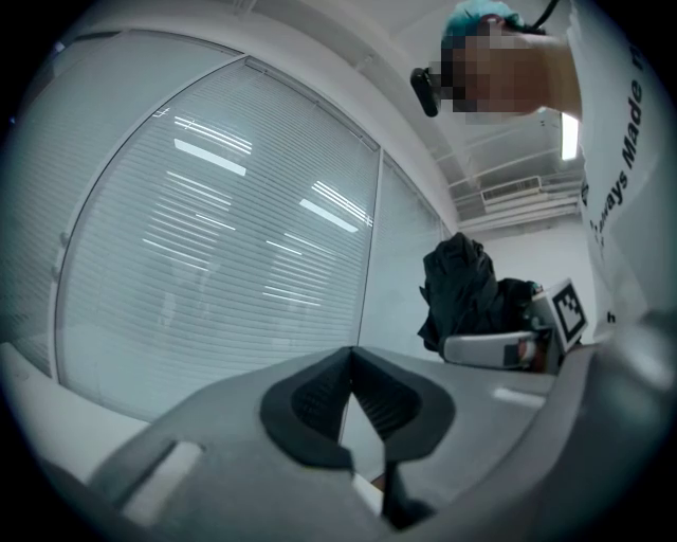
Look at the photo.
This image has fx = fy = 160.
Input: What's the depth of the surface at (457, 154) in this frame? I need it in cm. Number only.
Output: 200.0
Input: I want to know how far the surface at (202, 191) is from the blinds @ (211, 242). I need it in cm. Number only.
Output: 22.3
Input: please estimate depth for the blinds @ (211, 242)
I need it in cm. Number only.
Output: 49.9
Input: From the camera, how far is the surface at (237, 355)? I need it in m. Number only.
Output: 0.516
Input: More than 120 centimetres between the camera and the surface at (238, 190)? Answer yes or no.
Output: No
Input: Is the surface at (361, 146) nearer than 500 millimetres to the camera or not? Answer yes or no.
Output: No
